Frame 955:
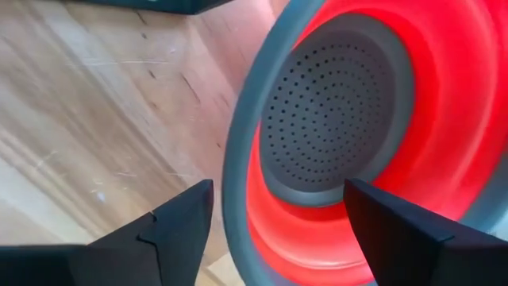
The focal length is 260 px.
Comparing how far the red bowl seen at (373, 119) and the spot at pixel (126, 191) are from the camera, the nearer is the spot at pixel (126, 191).
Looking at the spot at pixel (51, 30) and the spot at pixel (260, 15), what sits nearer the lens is the spot at pixel (51, 30).
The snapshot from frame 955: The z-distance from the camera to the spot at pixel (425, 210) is 0.074 m.
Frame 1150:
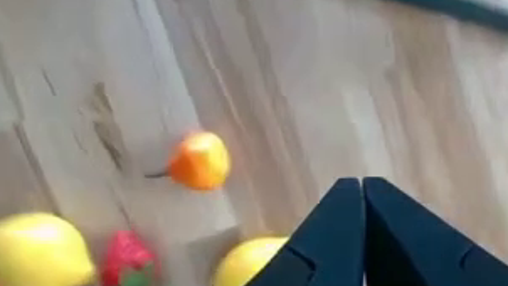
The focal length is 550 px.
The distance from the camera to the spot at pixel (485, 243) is 0.347 m.
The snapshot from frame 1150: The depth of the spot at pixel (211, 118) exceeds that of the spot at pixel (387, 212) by 0.246 m.
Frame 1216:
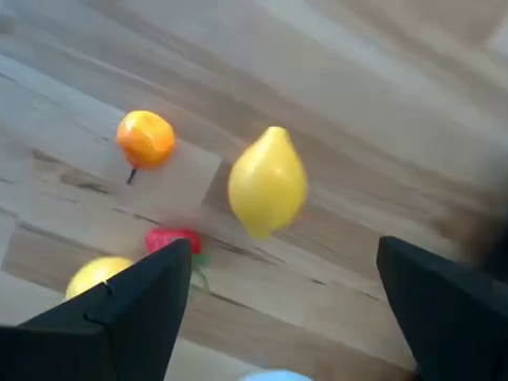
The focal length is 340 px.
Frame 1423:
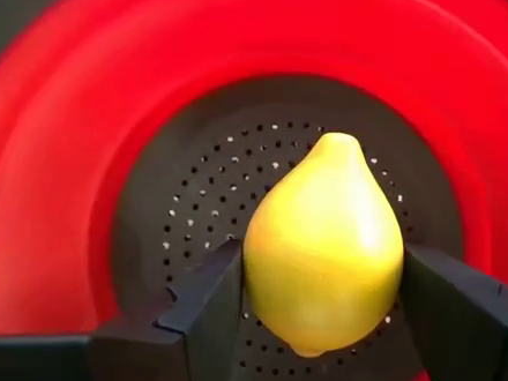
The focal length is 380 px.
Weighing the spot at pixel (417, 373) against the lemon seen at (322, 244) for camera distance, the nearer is the lemon seen at (322, 244).
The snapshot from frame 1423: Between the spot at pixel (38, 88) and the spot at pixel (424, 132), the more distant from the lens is the spot at pixel (424, 132).
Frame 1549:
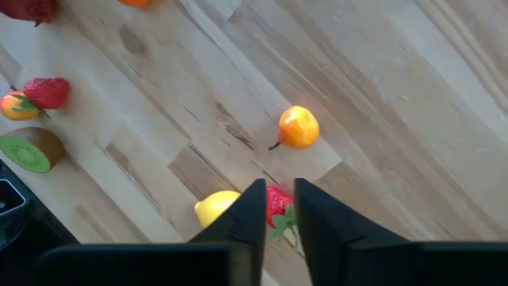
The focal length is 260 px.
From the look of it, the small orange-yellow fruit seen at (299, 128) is 0.185 m from the camera.
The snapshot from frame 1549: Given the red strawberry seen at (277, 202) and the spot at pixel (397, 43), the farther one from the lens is the red strawberry seen at (277, 202).
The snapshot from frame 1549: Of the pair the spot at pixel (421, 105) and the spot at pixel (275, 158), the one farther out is the spot at pixel (275, 158).
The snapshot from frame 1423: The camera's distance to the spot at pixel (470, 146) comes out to 0.125 m.
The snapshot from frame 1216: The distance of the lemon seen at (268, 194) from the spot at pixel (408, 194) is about 0.103 m.
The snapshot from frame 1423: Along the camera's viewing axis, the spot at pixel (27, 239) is 0.111 m out.
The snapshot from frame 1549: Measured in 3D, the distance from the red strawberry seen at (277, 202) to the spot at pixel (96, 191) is 0.222 m.
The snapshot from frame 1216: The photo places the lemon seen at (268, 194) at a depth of 0.183 m.
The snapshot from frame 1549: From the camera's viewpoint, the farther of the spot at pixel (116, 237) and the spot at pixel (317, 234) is the spot at pixel (116, 237).
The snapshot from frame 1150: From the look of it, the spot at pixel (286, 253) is 0.073 m from the camera.
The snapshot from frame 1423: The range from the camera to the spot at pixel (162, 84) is 0.129 m.
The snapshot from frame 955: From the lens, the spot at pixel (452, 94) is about 0.177 m away.
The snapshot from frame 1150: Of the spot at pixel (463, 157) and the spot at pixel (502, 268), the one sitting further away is the spot at pixel (463, 157).
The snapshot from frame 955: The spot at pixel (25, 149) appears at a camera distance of 0.125 m.
